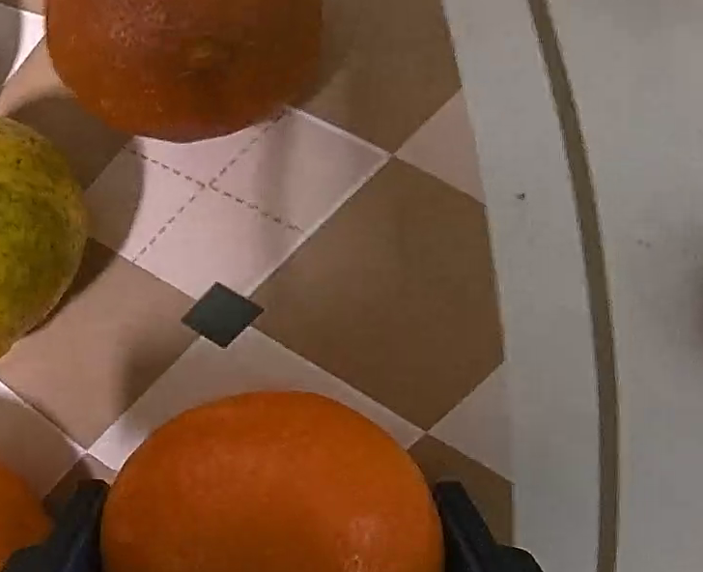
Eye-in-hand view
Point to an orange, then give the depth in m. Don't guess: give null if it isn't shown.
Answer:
(271, 557), 0.077 m
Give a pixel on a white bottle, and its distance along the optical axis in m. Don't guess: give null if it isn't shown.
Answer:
null
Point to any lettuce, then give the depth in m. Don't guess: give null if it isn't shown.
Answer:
null
